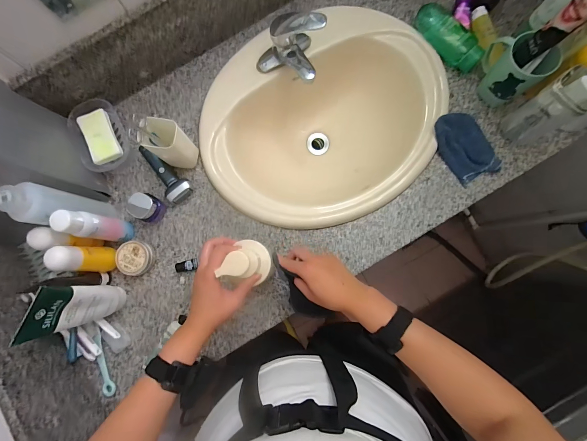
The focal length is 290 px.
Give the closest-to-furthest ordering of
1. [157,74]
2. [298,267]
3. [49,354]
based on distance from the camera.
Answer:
[298,267], [49,354], [157,74]

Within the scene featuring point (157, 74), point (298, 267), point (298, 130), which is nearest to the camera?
point (298, 267)

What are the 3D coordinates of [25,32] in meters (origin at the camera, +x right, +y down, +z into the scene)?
(-0.417, -0.291, 0.452)

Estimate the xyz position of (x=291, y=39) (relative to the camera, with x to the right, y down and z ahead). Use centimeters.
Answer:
(-0.5, -35.0, 57.6)

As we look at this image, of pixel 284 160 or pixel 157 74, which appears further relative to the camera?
pixel 284 160

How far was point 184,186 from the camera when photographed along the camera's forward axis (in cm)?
58.8

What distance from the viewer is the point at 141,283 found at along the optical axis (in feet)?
1.94

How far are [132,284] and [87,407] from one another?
231mm

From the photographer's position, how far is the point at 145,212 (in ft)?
1.83

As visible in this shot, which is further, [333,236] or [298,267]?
[333,236]

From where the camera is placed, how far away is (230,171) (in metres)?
0.62

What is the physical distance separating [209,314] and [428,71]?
0.63 metres

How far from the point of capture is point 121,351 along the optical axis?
566 mm

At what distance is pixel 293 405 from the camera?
1.133 feet

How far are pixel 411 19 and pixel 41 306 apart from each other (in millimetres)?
867

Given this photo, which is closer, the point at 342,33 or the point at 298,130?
the point at 342,33

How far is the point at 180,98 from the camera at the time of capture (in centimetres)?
64.6

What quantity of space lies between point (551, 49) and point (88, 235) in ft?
2.82

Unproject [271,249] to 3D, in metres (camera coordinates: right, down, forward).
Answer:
(-0.045, 0.061, 0.596)

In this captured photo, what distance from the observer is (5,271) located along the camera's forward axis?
53.8cm

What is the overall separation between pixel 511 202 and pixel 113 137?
1249 millimetres

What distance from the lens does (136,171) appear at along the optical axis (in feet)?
2.06

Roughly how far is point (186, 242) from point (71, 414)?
13.93 inches
